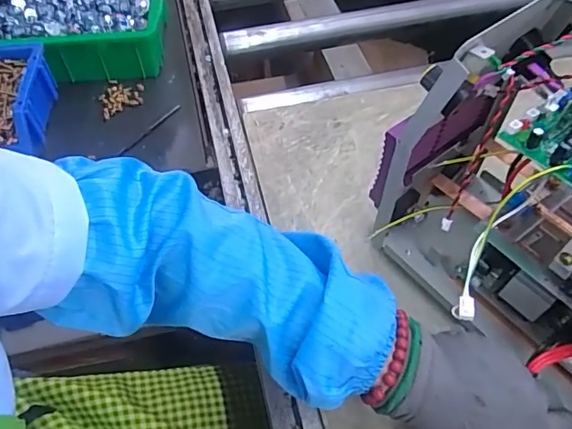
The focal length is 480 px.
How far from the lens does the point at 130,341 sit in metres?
0.850

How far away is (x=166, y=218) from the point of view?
12.30 inches

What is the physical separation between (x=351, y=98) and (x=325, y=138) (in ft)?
0.267

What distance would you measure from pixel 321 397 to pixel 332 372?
1.8 cm

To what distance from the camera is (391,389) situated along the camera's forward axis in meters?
0.314

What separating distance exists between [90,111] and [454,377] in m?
0.514

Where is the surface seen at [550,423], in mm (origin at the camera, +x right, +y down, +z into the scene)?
(175, 138, 329)

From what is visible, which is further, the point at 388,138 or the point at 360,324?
the point at 388,138

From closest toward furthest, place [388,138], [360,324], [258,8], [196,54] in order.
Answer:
1. [360,324]
2. [388,138]
3. [196,54]
4. [258,8]

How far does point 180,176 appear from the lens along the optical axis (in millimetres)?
327

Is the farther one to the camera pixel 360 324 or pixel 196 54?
pixel 196 54

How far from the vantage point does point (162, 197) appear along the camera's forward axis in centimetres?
31.7

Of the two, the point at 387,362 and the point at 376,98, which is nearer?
the point at 387,362

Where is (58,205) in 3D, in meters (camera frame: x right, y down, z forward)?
(-0.126, -0.005, 0.260)

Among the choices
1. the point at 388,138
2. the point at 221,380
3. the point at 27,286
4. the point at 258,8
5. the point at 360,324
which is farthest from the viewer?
the point at 258,8

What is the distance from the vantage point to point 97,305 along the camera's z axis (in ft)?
0.970

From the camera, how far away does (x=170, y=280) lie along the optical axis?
12.47 inches

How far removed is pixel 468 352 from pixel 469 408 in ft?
0.126

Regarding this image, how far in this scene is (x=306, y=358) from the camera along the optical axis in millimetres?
298

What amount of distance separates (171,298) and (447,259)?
10.64 inches

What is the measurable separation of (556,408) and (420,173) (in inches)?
8.36

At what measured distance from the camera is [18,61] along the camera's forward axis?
0.543 m

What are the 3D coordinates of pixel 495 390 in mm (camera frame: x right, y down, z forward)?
(136, 114, 321)
